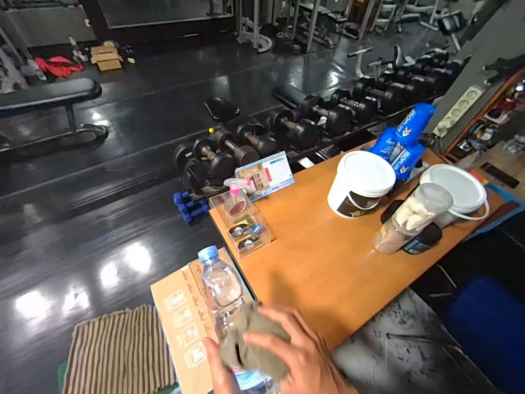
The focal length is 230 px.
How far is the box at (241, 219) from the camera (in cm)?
84.0
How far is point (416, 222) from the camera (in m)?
0.707
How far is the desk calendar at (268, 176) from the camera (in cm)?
96.5
